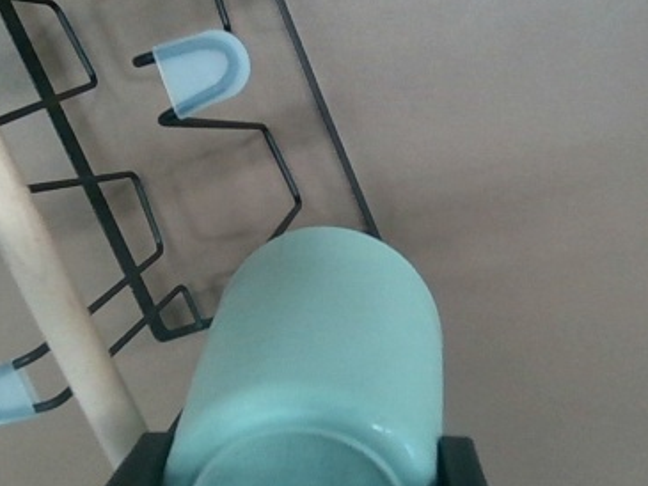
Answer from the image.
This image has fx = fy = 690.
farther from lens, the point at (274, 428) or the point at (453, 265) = point at (453, 265)
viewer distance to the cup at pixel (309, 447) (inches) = 5.1
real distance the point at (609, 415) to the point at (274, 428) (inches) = 11.3
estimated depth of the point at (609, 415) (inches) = 14.2
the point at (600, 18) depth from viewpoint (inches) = 12.1
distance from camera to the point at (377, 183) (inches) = 13.5
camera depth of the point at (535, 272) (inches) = 13.6
